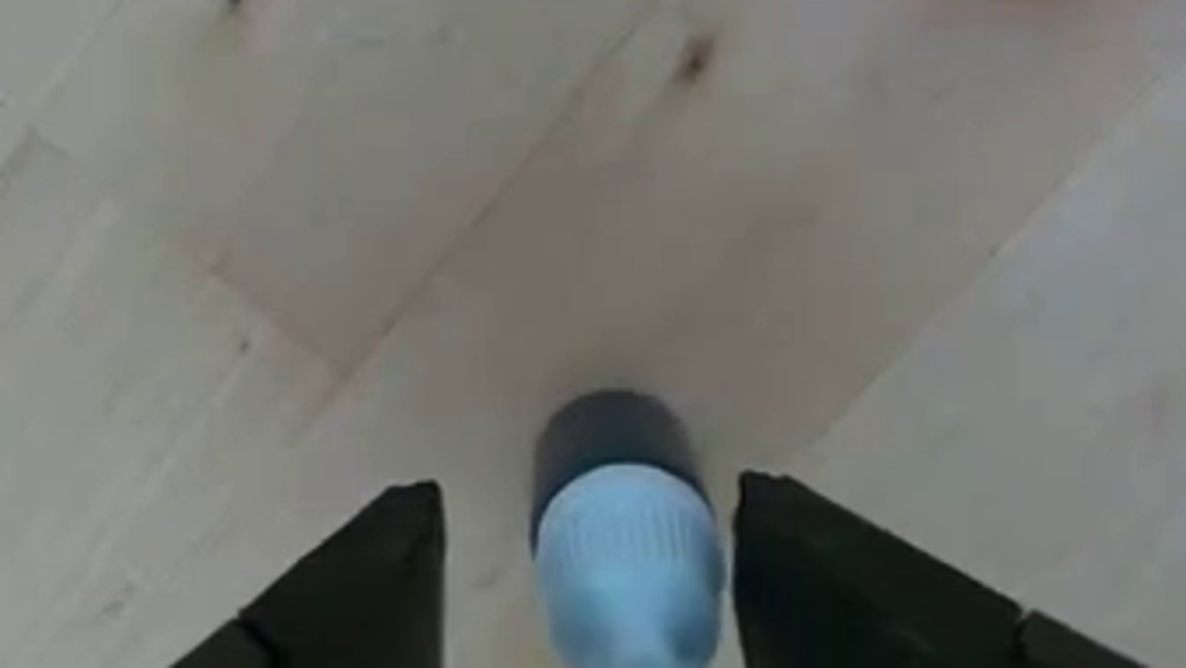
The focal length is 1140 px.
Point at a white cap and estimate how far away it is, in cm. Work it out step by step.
Location: (624, 536)
Opposite edges: (544, 589), (722, 589)
Apparent size = 722 − 544 = 178 px
Real size ≈ 1.5 cm
Depth = focal length × real size ÷ apparent size = 1140 × 1.5 ÷ 178 = 9.6 cm
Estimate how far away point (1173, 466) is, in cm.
13.0
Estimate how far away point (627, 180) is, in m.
0.13
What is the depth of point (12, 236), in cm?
13.3
